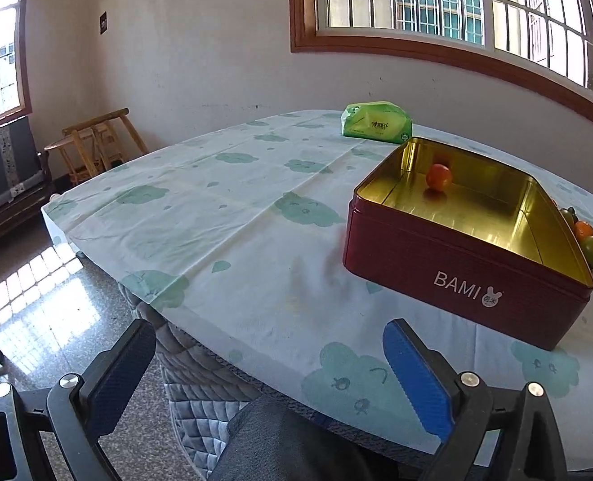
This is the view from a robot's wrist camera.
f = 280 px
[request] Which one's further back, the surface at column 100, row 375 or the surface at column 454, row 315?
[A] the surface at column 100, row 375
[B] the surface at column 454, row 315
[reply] B
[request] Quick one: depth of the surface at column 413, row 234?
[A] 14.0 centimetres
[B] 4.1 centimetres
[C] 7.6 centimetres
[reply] A
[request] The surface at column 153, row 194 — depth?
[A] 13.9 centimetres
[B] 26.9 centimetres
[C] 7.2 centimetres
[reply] B
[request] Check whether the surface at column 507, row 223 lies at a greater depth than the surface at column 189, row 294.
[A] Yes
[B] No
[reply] A
